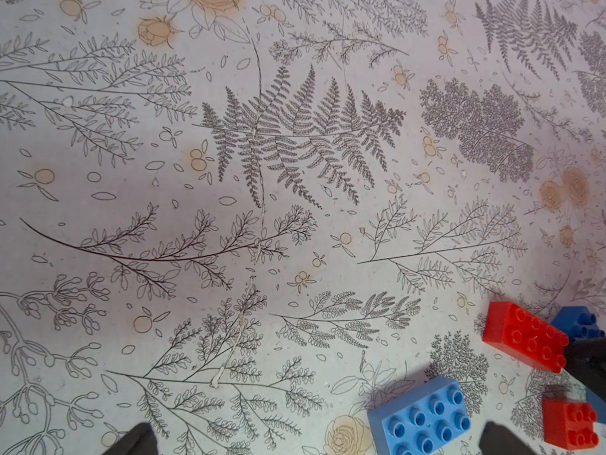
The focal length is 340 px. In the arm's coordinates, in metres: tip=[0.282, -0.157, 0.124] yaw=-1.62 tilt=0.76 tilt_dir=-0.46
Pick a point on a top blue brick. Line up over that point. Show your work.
Top blue brick: at (576, 322)
Spot straight below the gripper: (255, 377)
Gap right in the picture ≈ 0.269 m
Gap up in the picture ≈ 0.029 m
Picture right, in the arm's axes = (cos(yaw), sin(yaw)) = (cos(-1.62), sin(-1.62)) = (-0.049, -0.999)
Picture up, in the arm's axes = (-sin(yaw), cos(yaw)) = (0.999, -0.049)
Move = gap right × picture right + gap up × picture up = 0.269 × (-0.049, -0.999) + 0.029 × (0.999, -0.049) = (0.016, -0.270) m
Target = tip + move = (0.282, -0.157) + (0.016, -0.270) = (0.298, -0.427) m
Distance to move = √(0.016² + (-0.270)²) = 0.270 m
Lined up before the move (within 0.02 m)? 0.270 ≥ 0.02, so no
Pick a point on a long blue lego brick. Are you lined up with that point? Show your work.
Long blue lego brick: at (419, 420)
Spot straight below the gripper: (255, 377)
Gap right in the picture ≈ 0.100 m
Gap up in the picture ≈ -0.027 m
Picture right, in the arm's axes = (cos(yaw), sin(yaw)) = (cos(-1.62), sin(-1.62)) = (-0.049, -0.999)
Picture up, in the arm's axes = (-sin(yaw), cos(yaw)) = (0.999, -0.049)
Move = gap right × picture right + gap up × picture up = 0.100 × (-0.049, -0.999) + (-0.027) × (0.999, -0.049) = (-0.032, -0.099) m
Target = tip + move = (0.282, -0.157) + (-0.032, -0.099) = (0.250, -0.256) m
Distance to move = √((-0.032)² + (-0.099)²) = 0.104 m
Lined up (within 0.02 m)? 0.104 ≥ 0.02, so no
